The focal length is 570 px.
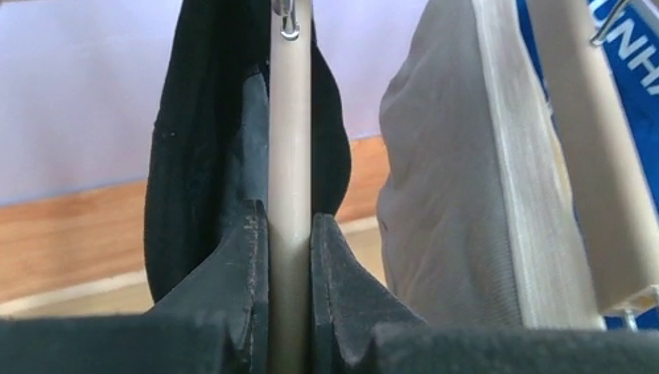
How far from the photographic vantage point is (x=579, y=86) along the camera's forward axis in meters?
0.21

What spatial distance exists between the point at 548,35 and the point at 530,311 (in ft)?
0.36

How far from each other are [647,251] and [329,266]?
12.6 centimetres

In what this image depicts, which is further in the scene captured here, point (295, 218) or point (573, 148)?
point (573, 148)

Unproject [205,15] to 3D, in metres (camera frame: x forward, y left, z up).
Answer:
(0.160, 0.036, 0.050)

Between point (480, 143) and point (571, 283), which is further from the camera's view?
point (480, 143)

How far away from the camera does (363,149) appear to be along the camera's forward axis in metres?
0.80

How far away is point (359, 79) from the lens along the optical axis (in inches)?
27.21

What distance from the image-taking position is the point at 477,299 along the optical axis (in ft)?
0.91

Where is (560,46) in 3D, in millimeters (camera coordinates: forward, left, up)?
(223, -90, 55)

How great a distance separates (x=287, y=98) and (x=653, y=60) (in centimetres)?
27.0

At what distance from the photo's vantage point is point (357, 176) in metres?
0.77

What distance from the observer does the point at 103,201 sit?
67.9cm

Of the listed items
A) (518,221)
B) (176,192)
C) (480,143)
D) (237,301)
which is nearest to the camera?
(237,301)

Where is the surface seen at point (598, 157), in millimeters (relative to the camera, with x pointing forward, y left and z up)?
(204, -94, 11)

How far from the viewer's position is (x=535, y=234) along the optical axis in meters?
0.24

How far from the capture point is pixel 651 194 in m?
0.32

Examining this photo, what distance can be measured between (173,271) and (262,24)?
0.07 metres

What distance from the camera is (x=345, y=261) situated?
0.350 ft

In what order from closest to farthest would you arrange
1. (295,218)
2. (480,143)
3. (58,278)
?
1. (295,218)
2. (480,143)
3. (58,278)

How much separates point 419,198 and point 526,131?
0.11 metres

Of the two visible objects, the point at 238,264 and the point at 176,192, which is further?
the point at 176,192

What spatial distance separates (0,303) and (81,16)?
32.5 cm
